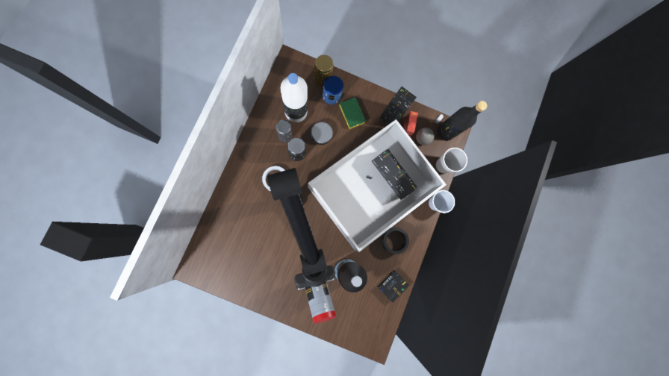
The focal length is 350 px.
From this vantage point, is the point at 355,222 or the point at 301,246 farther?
the point at 355,222

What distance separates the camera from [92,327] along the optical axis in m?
2.054

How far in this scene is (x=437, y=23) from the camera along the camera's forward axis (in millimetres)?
2465

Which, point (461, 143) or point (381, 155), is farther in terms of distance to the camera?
point (461, 143)

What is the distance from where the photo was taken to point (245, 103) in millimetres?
1270

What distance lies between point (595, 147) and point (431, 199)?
102.9cm

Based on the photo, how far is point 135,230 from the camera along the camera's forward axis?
1942 mm

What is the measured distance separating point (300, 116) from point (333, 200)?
1.124 feet

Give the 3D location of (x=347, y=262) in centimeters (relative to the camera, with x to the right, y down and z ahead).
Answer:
(4.4, 24.8, 117.9)

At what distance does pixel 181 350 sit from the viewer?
81.76 inches

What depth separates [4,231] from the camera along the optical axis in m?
2.081

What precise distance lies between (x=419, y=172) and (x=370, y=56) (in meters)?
1.303

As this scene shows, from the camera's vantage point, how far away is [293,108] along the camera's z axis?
4.040 ft

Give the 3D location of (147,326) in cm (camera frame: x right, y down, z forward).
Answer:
(-110.2, 81.6, 207.8)

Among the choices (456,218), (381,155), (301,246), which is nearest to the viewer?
(301,246)

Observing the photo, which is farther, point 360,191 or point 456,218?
point 456,218

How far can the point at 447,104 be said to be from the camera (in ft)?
7.864

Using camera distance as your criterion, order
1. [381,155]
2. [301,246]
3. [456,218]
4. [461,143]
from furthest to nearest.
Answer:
1. [456,218]
2. [461,143]
3. [381,155]
4. [301,246]

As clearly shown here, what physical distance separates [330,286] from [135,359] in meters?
1.494

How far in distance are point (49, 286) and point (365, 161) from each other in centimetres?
203.0

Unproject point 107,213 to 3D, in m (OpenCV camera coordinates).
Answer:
(-1.378, 0.156, 2.138)

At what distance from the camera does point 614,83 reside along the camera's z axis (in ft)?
5.903

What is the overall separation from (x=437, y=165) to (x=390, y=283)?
0.494m
